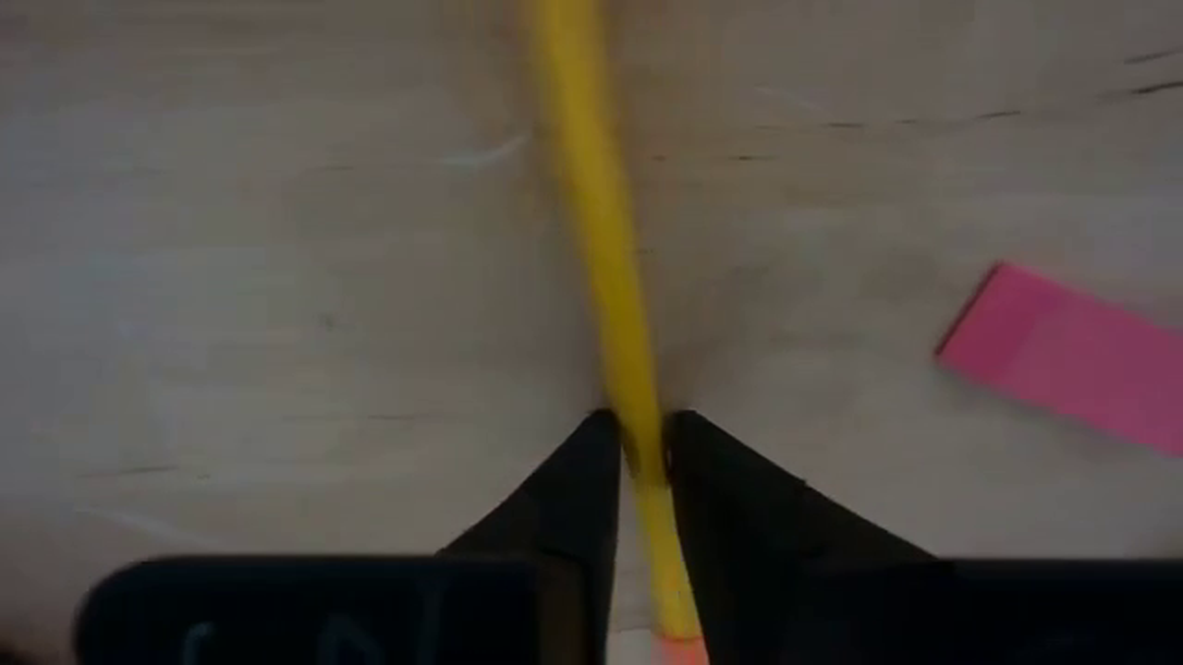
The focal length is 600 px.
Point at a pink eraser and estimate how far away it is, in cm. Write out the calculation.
Location: (1041, 342)
Edge pixels: (1055, 412), (1099, 302)
Size in the image = √((1099 − 1055)² + (412 − 302)²) = 118 px
Actual size ≈ 2.0 cm
Depth = focal length × actual size ÷ size in the image = 600 × 2.0 ÷ 118 = 10.2 cm
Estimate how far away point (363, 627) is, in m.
0.035
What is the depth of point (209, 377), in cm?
9.9
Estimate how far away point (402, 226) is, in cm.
9.0
